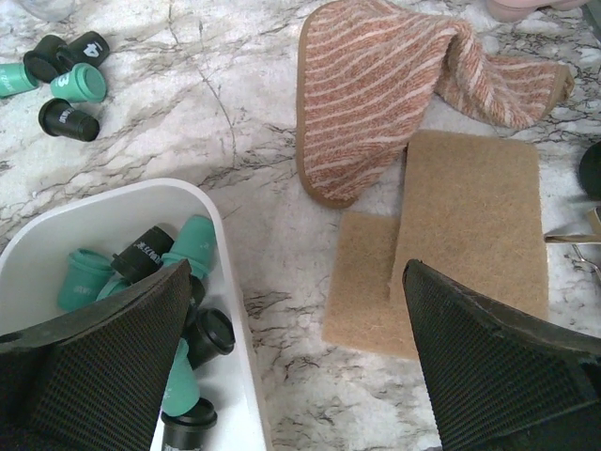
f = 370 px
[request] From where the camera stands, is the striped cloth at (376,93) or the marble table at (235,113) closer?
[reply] The striped cloth
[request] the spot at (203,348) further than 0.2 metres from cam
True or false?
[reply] True
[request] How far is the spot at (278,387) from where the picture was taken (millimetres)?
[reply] About 263 millimetres
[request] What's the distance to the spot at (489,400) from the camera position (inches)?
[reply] About 3.3 inches
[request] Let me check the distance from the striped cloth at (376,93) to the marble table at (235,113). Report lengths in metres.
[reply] About 0.132 metres
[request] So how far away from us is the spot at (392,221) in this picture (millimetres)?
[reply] About 281 millimetres
